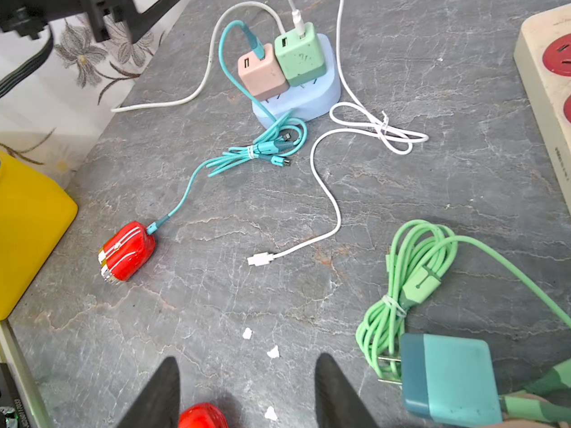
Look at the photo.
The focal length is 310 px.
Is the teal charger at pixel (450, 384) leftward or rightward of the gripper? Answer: right
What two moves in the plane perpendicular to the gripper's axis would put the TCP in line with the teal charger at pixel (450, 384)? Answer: 11.4 centimetres to the right, 7.0 centimetres down
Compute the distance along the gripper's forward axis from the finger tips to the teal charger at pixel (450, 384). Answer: 4.6 centimetres
